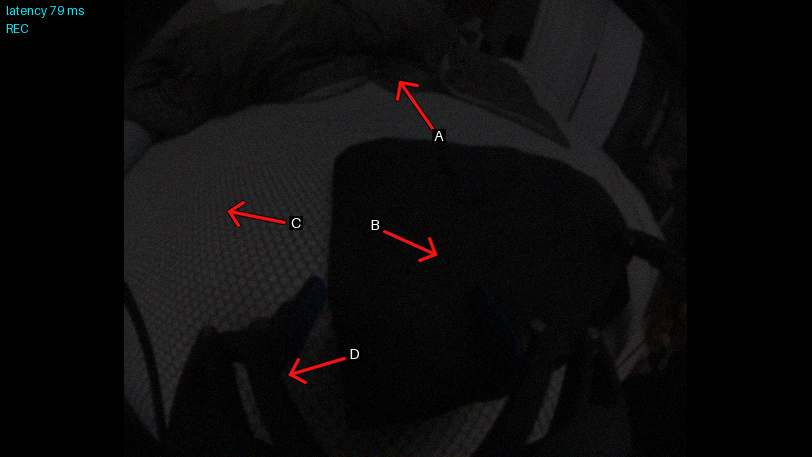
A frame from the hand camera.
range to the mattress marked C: 15.3 cm
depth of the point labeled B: 14.7 cm
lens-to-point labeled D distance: 8.9 cm
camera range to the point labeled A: 44.6 cm
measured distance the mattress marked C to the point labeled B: 18.0 cm
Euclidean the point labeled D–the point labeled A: 56.2 cm
